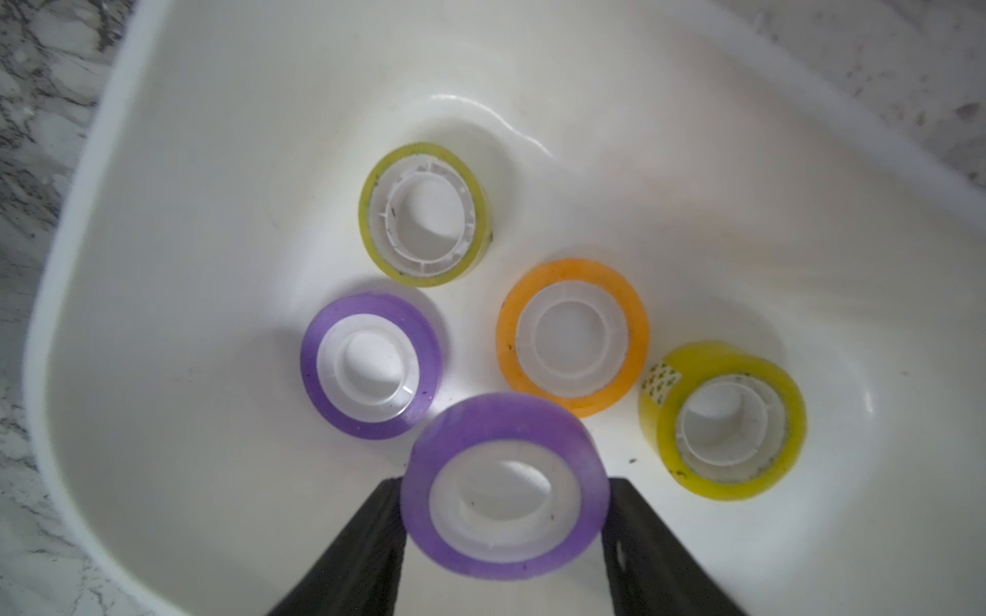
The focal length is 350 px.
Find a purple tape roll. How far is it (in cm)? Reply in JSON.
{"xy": [491, 443], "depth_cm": 7.8}
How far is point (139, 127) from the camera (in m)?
0.069
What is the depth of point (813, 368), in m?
0.127
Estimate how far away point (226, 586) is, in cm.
8.9
